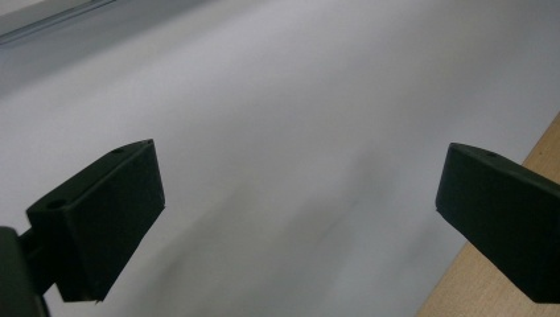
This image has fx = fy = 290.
- closer one (the spot at pixel (197, 165), the spot at pixel (365, 291)): the spot at pixel (365, 291)
- closer one (the spot at pixel (202, 122), the spot at pixel (226, 205)): the spot at pixel (226, 205)
- the spot at pixel (363, 193) camera range: 0.13 m
- the spot at pixel (445, 263) z distance from camera: 0.12 m
- the spot at pixel (268, 143) range from camera: 0.15 m
- distance the spot at pixel (363, 193) to the spot at pixel (197, 165): 0.08 m
